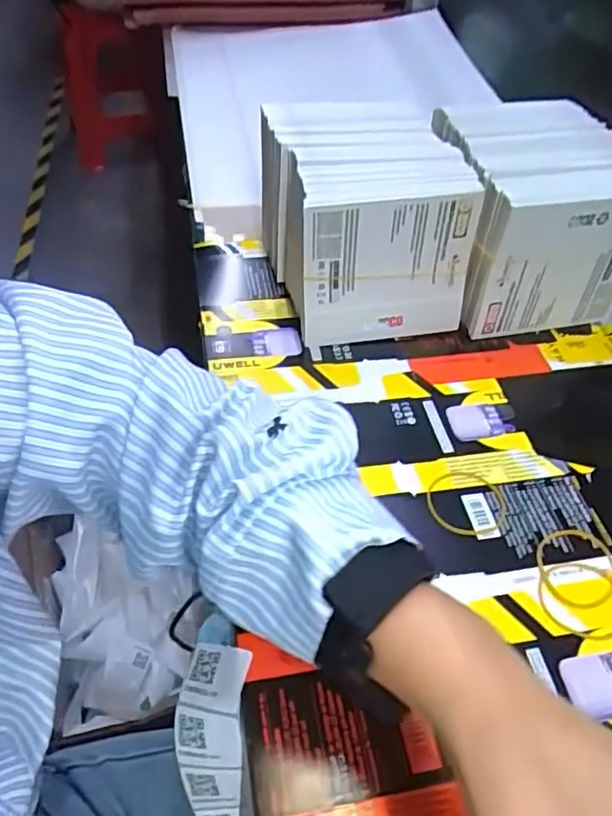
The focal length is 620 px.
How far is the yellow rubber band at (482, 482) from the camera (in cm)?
37.8
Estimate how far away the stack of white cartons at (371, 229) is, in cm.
47.4
